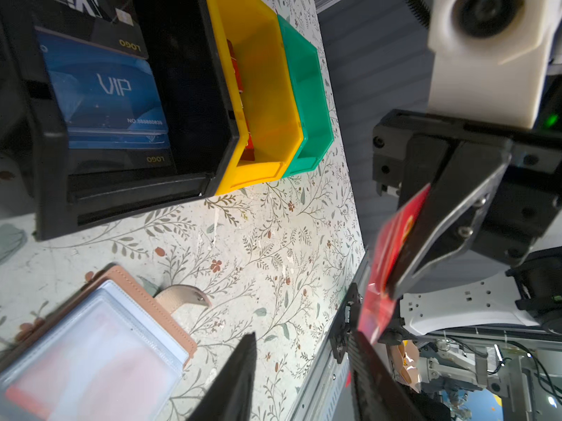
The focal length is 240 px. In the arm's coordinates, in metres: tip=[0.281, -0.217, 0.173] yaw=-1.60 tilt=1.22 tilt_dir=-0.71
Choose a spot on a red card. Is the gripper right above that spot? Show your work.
Red card: pixel (384, 262)
Where the gripper would land: (119, 326)
Offset right in the picture ≈ 0.004 m
Offset up in the picture ≈ 0.028 m
Picture right, in the arm's axes = (cos(yaw), sin(yaw)) = (cos(-1.60), sin(-1.60)) = (-0.029, -1.000)
Picture up, in the arm's axes = (-sin(yaw), cos(yaw)) = (1.000, -0.029)
Move = offset right · picture right + offset up · picture up = 0.004 · (-0.029, -1.000) + 0.028 · (1.000, -0.029) = (0.028, -0.005) m
New position = tip + move = (0.281, -0.217) + (0.028, -0.005) = (0.309, -0.222) m
Length of the move = √(0.028² + (-0.005)²) = 0.028 m
Lined up (within 0.02 m)? 0.028 ≥ 0.02, so no
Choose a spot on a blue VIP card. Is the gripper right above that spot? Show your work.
Blue VIP card: pixel (110, 95)
Where the gripper would land: (119, 326)
Offset right in the picture ≈ -0.046 m
Offset up in the picture ≈ 0.145 m
Picture right, in the arm's axes = (cos(yaw), sin(yaw)) = (cos(-1.60), sin(-1.60)) = (-0.029, -1.000)
Picture up, in the arm's axes = (-sin(yaw), cos(yaw)) = (1.000, -0.029)
Move = offset right · picture right + offset up · picture up = -0.046 · (-0.029, -1.000) + 0.145 · (1.000, -0.029) = (0.146, 0.042) m
New position = tip + move = (0.281, -0.217) + (0.146, 0.042) = (0.427, -0.175) m
Length of the move = √(0.146² + 0.042²) = 0.152 m
Lined up (within 0.02 m)? 0.152 ≥ 0.02, so no
